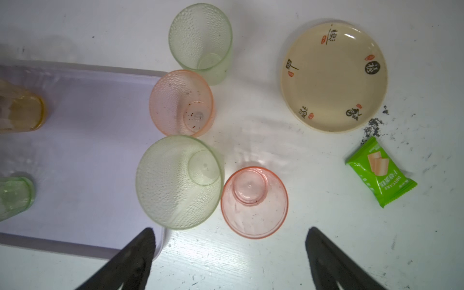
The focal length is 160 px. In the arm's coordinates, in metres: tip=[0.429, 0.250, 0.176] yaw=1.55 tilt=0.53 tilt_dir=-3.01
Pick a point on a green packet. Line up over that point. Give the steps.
Green packet: at (379, 172)
Where the gripper would land: (239, 183)
Offset right in the picture ~ 0.196 m
Offset up in the picture ~ 0.016 m
Picture right, in the arm's axes = (cos(yaw), sin(yaw)) = (cos(1.55), sin(1.55)) = (0.021, 1.000)
Picture up, in the arm's axes = (-sin(yaw), cos(yaw)) = (-1.000, 0.021)
Move = offset right * picture right + offset up * picture up = 0.196 * (0.021, 1.000) + 0.016 * (-1.000, 0.021) = (-0.012, 0.196) m
New position = tip + move = (0.429, 0.250) + (-0.012, 0.196) = (0.417, 0.446) m
Length of the move = sqrt((-0.012)**2 + 0.196**2) = 0.196 m
Already lined up (within 0.02 m)? 0.196 >= 0.02, so no
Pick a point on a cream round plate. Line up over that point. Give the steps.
Cream round plate: at (334, 81)
Where the gripper would land: (239, 183)
Offset right in the picture ~ 0.146 m
Offset up in the picture ~ 0.145 m
Picture right, in the arm's axes = (cos(yaw), sin(yaw)) = (cos(1.55), sin(1.55)) = (0.021, 1.000)
Picture up, in the arm's axes = (-sin(yaw), cos(yaw)) = (-1.000, 0.021)
Move = offset right * picture right + offset up * picture up = 0.146 * (0.021, 1.000) + 0.145 * (-1.000, 0.021) = (-0.142, 0.149) m
New position = tip + move = (0.429, 0.250) + (-0.142, 0.149) = (0.287, 0.399) m
Length of the move = sqrt((-0.142)**2 + 0.149**2) = 0.206 m
Already lined up (within 0.02 m)? 0.206 >= 0.02, so no
